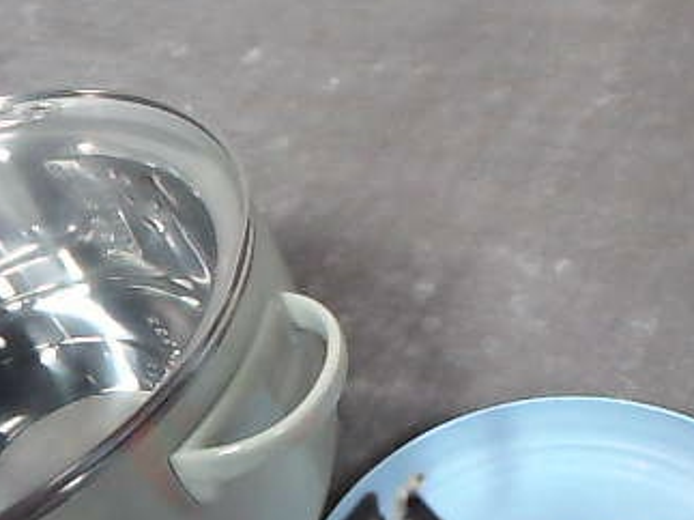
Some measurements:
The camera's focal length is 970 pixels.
<question>Guess how far the spot at pixel [207, 145] is from the lens. In cm, please. Tell me briefly.</question>
<answer>Roughly 36.6 centimeters from the viewpoint.</answer>
<question>Guess how far the spot at pixel [626, 80] is from the lens. In cm, please. Tell me briefly.</question>
<answer>Roughly 57.3 centimeters from the viewpoint.</answer>
<question>Guess how far the spot at pixel [160, 183] is from the lens. In cm, please. Tell me briefly.</question>
<answer>Roughly 39.3 centimeters from the viewpoint.</answer>
<question>Guess how far the spot at pixel [243, 314] is from the lens. In cm, please. Tell me briefly.</question>
<answer>Roughly 30.9 centimeters from the viewpoint.</answer>
<question>Guess how far the spot at pixel [54, 140] is from the lens. In cm, please. Tell me briefly.</question>
<answer>Roughly 40.7 centimeters from the viewpoint.</answer>
